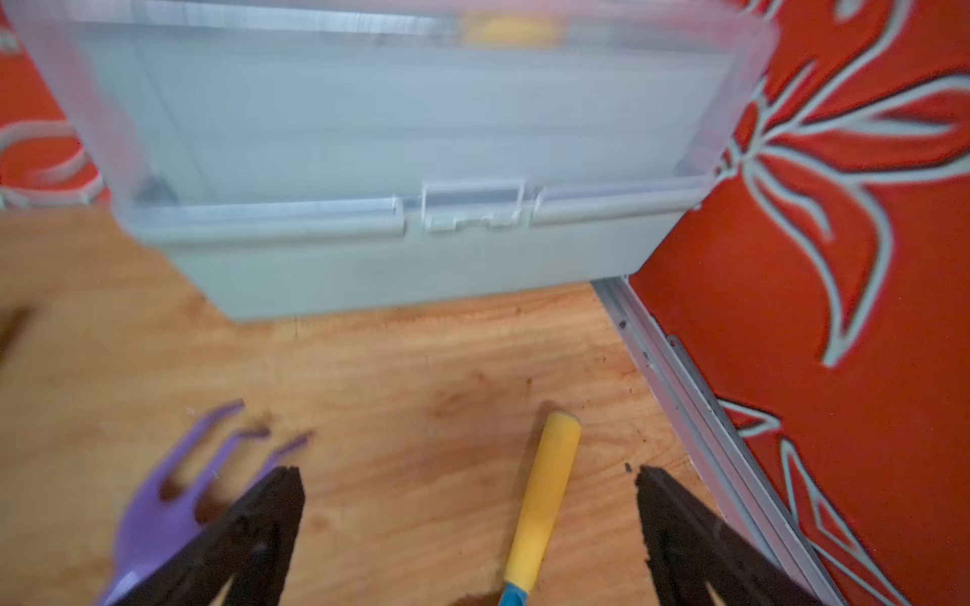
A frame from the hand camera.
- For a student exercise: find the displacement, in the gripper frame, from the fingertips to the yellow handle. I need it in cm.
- right by 4.3 centimeters, down by 11.7 centimeters and forward by 7.8 centimeters
